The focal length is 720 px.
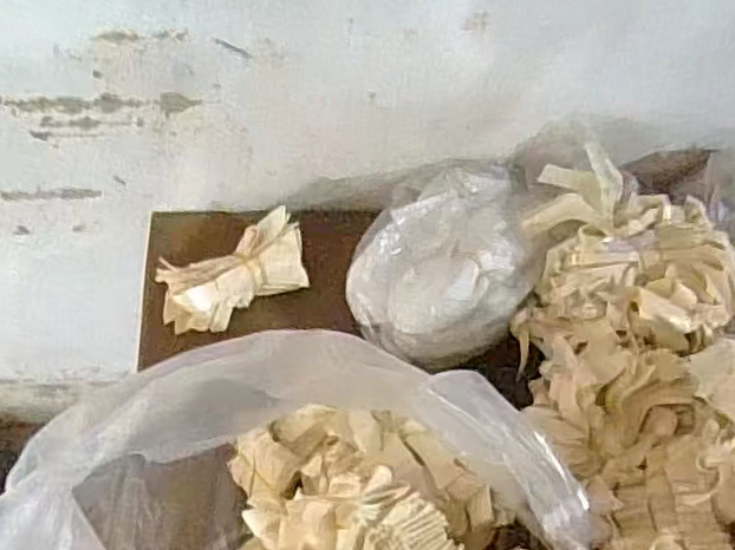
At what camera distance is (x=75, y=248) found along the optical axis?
94.2 cm

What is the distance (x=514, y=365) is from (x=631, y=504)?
0.186 meters

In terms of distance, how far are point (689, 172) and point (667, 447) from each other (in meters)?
0.369

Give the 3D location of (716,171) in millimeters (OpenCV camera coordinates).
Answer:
(404, -120, 835)

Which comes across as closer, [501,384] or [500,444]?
[500,444]

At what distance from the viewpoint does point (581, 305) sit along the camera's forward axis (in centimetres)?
73.9

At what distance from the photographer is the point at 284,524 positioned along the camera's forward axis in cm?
64.8

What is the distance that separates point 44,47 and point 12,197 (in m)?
0.246

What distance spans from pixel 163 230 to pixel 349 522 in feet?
1.578

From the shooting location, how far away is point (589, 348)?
730 millimetres

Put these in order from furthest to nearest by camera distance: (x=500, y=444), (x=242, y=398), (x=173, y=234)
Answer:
(x=173, y=234) > (x=500, y=444) > (x=242, y=398)

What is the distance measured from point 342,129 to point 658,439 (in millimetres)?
449

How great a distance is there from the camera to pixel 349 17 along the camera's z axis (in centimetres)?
67.4

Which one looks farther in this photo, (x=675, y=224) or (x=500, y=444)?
(x=675, y=224)

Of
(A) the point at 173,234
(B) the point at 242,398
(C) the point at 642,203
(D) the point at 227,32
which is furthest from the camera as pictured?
(A) the point at 173,234

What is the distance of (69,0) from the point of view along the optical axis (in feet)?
2.065

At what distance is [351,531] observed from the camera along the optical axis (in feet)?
1.874

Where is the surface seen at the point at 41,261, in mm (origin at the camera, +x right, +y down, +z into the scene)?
(-434, -18, 961)

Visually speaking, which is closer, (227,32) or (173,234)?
(227,32)

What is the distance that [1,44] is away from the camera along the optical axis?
0.669 meters

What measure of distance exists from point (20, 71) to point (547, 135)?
556mm

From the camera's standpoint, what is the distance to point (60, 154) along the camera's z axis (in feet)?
2.601

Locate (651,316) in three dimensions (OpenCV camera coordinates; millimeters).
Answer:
(285, 42, 724)
